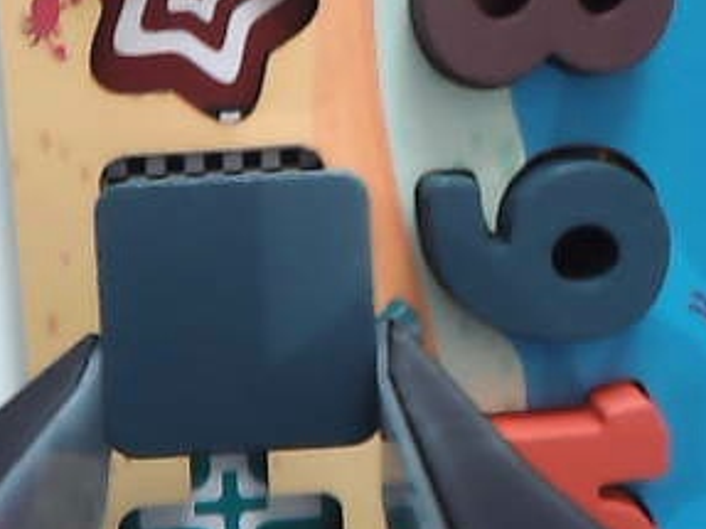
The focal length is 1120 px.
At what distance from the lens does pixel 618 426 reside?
18.0 cm

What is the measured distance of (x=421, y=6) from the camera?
6.32 inches

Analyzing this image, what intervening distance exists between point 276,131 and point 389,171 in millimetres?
19

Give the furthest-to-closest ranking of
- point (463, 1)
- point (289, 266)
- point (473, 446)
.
point (463, 1) → point (289, 266) → point (473, 446)

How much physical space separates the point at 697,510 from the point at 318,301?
10.5 centimetres

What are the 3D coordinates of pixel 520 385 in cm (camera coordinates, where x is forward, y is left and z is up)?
(18.4, -2.7, -1.9)

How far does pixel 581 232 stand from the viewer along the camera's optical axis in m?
0.177

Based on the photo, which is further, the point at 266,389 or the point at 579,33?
the point at 579,33

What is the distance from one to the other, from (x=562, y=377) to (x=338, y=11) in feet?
0.227

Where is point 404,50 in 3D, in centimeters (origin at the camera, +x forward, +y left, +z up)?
(16.7, -0.8, 3.2)

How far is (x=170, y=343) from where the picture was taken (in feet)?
0.374

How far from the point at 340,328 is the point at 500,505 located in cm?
4.0

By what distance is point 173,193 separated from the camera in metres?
0.114

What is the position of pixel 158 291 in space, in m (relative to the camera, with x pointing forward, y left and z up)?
(0.114, 0.020, -0.003)

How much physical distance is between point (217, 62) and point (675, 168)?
74mm

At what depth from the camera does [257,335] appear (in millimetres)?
115

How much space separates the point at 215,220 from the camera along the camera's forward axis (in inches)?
4.50

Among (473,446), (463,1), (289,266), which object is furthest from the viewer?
(463,1)

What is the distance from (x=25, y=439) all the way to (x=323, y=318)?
35 mm

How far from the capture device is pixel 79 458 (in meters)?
0.104

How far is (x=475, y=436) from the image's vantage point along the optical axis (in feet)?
0.296

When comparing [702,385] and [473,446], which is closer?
[473,446]

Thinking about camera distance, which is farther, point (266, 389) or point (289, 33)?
point (289, 33)
